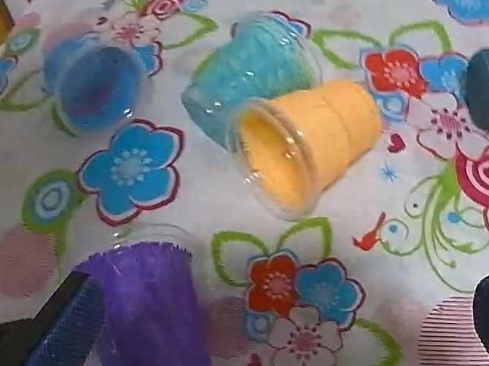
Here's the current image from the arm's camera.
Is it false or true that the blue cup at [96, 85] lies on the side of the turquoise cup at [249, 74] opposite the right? true
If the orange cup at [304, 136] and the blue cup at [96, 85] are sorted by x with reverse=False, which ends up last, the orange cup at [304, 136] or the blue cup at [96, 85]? the orange cup
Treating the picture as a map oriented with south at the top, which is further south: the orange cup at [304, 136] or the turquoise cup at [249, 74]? the turquoise cup
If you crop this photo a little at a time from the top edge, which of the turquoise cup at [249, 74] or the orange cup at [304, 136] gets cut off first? the turquoise cup
